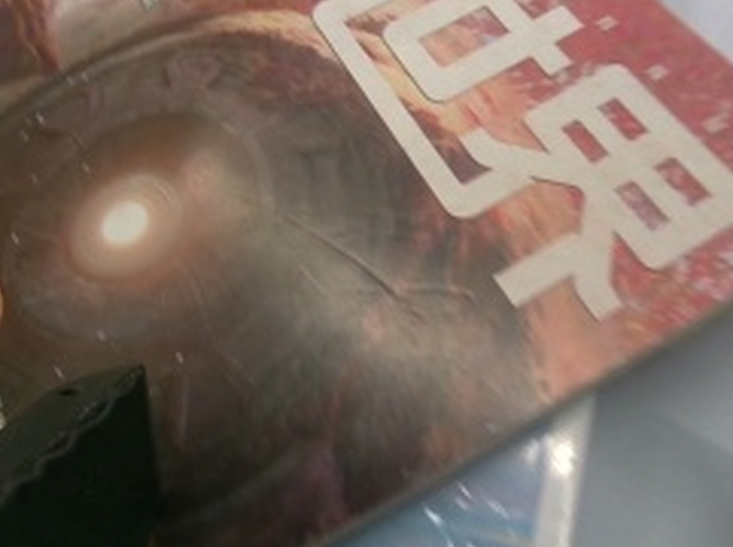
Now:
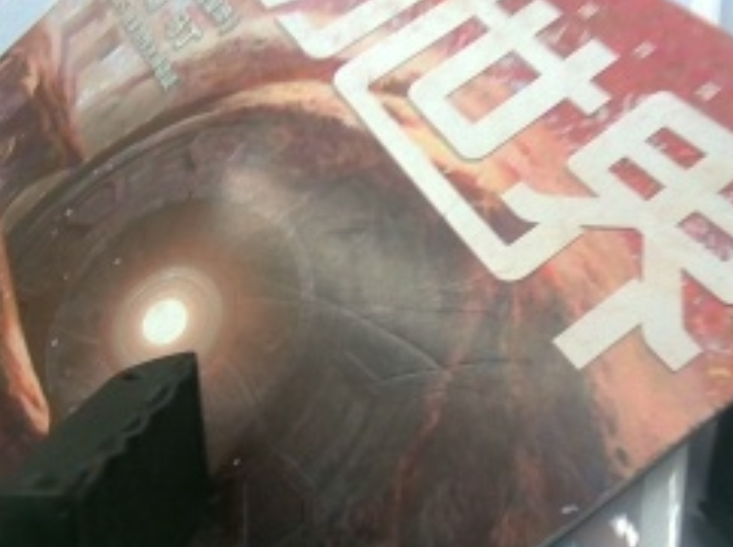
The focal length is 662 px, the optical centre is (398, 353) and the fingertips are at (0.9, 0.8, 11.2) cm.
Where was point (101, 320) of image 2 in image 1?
[64, 220]
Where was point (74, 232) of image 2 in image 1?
[45, 137]
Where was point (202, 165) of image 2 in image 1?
[177, 82]
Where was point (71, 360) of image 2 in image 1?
[30, 255]
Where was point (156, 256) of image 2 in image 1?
[124, 164]
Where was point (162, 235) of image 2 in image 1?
[132, 144]
